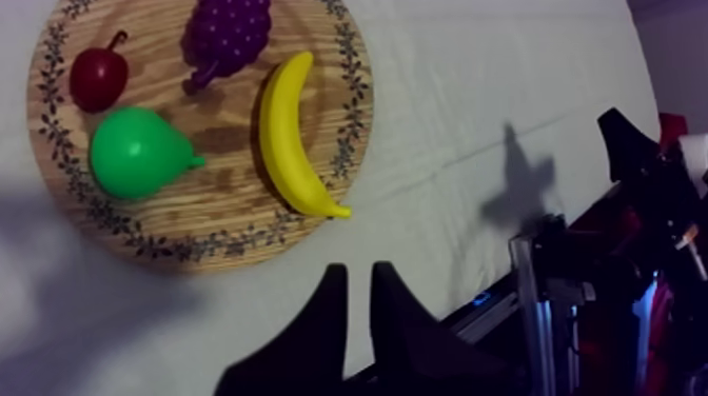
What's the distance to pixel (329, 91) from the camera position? 15.6 inches.
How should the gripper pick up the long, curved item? Gently, across its middle.
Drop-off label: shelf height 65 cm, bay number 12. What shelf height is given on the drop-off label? 65 cm
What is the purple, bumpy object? It is a toy bunch of grapes.
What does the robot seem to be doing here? It seems to be picking up or arranging toy fruit on a round wooden board.
